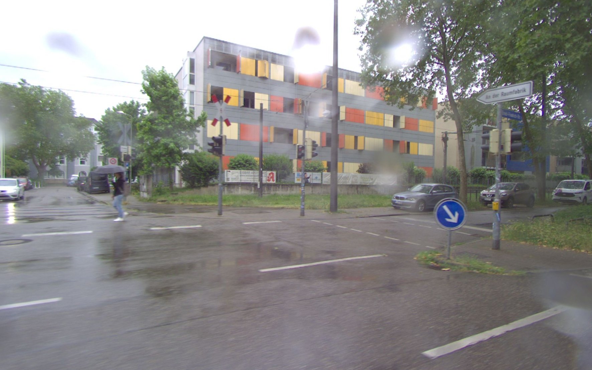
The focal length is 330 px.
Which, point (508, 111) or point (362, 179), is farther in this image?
point (362, 179)

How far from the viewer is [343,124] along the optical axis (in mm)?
34404

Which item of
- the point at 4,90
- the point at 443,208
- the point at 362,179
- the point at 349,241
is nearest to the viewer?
the point at 443,208

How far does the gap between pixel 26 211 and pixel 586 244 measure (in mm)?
18646

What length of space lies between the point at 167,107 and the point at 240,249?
12.9 m

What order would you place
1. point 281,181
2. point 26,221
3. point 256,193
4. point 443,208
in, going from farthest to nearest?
1. point 281,181
2. point 256,193
3. point 26,221
4. point 443,208

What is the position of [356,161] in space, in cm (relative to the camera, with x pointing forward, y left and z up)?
(3542, -652, 238)

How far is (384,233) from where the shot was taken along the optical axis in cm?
769

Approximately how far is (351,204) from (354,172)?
36.5 feet

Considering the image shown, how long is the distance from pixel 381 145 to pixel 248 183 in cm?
1907

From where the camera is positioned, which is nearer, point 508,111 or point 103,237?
point 508,111

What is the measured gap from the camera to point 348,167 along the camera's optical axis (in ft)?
114

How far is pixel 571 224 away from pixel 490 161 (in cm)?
537

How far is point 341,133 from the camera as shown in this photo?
33.7 meters

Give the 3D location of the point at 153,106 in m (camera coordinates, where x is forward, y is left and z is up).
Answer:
(22.39, 9.78, 5.19)

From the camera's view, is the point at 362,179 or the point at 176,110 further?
the point at 362,179

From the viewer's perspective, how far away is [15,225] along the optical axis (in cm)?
918

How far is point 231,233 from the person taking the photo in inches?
357

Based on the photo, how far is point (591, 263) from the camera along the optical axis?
722 cm

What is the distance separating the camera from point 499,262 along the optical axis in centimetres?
679

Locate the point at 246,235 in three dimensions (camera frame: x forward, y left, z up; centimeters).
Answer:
(900, 137, -132)

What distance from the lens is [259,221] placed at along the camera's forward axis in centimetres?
1118

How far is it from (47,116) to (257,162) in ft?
218
